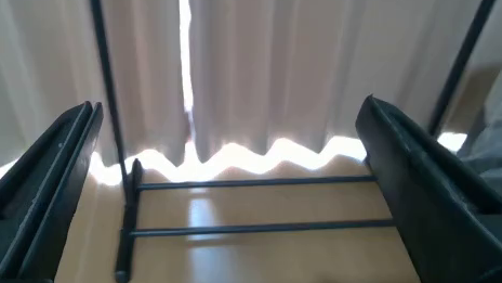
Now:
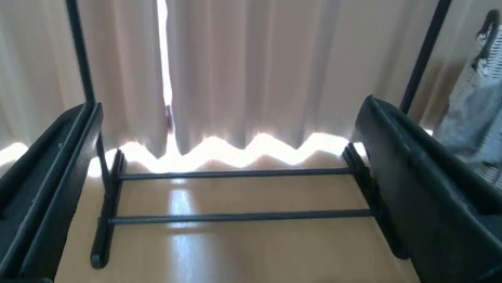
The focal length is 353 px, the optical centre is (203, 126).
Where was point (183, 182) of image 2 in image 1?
[202, 192]
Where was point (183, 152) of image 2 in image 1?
[202, 159]
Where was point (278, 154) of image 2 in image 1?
[299, 160]
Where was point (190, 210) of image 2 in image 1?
[211, 221]
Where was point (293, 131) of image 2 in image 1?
[314, 136]
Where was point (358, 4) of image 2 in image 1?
[386, 7]
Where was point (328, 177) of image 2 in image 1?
[350, 184]
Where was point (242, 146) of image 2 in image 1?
[263, 152]
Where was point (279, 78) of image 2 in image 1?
[302, 83]
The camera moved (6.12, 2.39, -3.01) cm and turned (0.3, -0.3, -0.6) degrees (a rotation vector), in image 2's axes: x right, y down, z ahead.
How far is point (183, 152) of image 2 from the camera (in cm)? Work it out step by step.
Match in image 1: (202, 159)
Lens distortion: small
Without the rotation = (202, 159) rotated by (-0.3, 0.3, 0.6) degrees = (203, 161)
Shift in x = 203 − 183 = 20 px
Pixels from centre = 203 − 203 = 0 px
Depth = (focal length × move right − pixels from centre × move ahead) ÷ shift = (353 × 6.12 − 0 × (-3.01)) ÷ 20 = (2160.36 − 0) ÷ 20 = 2160.36 ÷ 20 = 108.0 cm
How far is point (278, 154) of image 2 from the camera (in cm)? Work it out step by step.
Match in image 1: (299, 160)
Lens distortion: small
Without the rotation = (299, 160) rotated by (-0.3, 0.3, 0.6) degrees = (301, 163)
Shift in x = 301 − 278 = 23 px
Pixels from centre = 301 − 203 = 98 px
Depth = (focal length × move right − pixels from centre × move ahead) ÷ shift = (353 × 6.12 − 98 × (-3.01)) ÷ 23 = (2160.36 − (-294.98)) ÷ 23 = 2455.34 ÷ 23 = 106.8 cm
